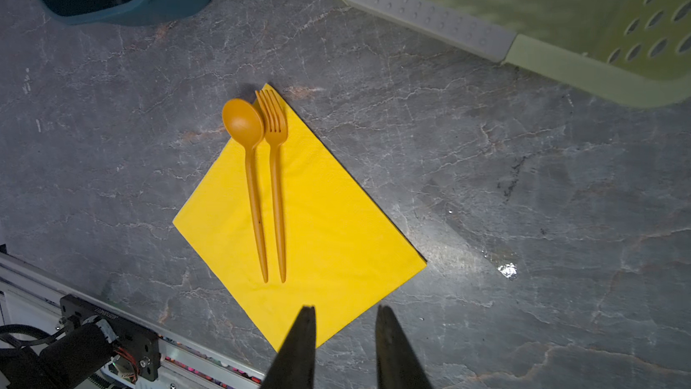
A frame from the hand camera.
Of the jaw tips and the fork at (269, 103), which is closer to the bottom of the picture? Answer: the jaw tips
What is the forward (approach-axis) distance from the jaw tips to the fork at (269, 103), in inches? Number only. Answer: 7
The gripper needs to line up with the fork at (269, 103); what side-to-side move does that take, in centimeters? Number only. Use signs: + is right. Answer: -6
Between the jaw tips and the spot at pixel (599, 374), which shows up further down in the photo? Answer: the spot at pixel (599, 374)
